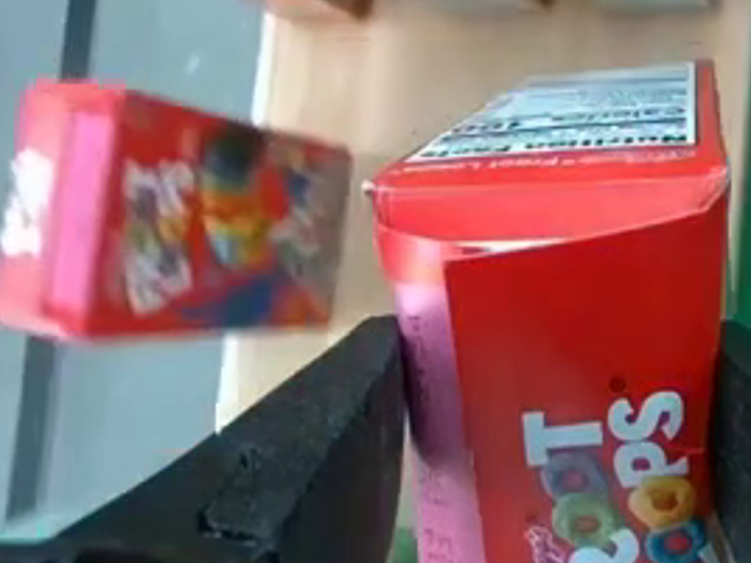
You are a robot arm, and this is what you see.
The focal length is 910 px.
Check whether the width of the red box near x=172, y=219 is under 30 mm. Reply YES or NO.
NO
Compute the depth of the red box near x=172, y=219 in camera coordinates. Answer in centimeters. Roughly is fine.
Depth: 28 cm.
